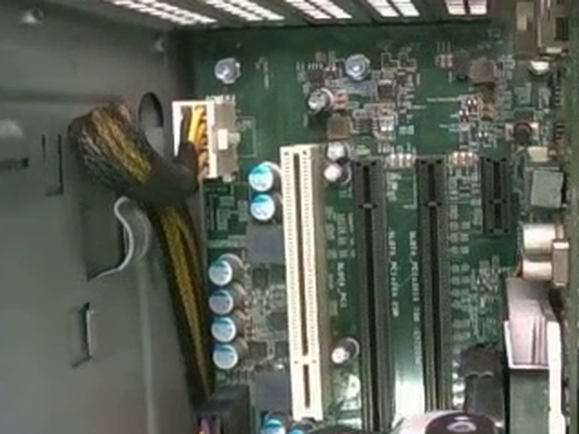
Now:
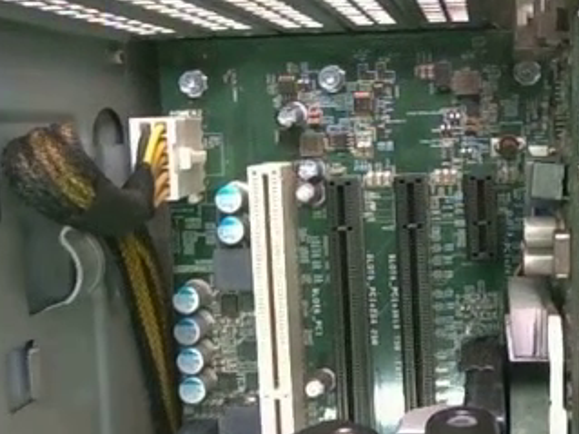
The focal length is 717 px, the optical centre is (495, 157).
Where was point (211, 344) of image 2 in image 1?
[243, 314]
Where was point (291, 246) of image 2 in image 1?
[319, 222]
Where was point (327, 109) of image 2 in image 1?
[353, 95]
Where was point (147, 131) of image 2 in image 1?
[189, 113]
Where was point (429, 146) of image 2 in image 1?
[447, 130]
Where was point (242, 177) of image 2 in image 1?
[274, 157]
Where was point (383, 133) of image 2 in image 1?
[405, 118]
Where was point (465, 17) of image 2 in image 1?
[483, 10]
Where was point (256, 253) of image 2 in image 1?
[288, 228]
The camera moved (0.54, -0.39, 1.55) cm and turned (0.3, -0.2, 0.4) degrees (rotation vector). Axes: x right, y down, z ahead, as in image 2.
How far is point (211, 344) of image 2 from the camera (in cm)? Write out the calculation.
In image 1: (243, 314)
Lens distortion: small
Without the rotation = (243, 314) rotated by (-0.3, 0.2, -0.4) degrees = (247, 319)
Parallax in x = 247 − 211 = 36 px
Pixels from centre = 247 − 495 = -248 px
Depth = (focal length × move right − pixels from centre × move ahead) / parallax = (717 × 0.54 − (-248) × 1.55) / 36 = (387.18 − (-384.4)) / 36 = 771.58 / 36 = 21.4 cm
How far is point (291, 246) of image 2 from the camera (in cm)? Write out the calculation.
In image 1: (319, 222)
Lens distortion: small
Without the rotation = (319, 222) rotated by (-0.3, 0.2, -0.4) degrees = (322, 227)
Parallax in x = 322 − 291 = 31 px
Pixels from centre = 322 − 495 = -173 px
Depth = (focal length × move right − pixels from centre × move ahead) / parallax = (717 × 0.54 − (-173) × 1.55) / 31 = (387.18 − (-268.15)) / 31 = 655.33 / 31 = 21.1 cm
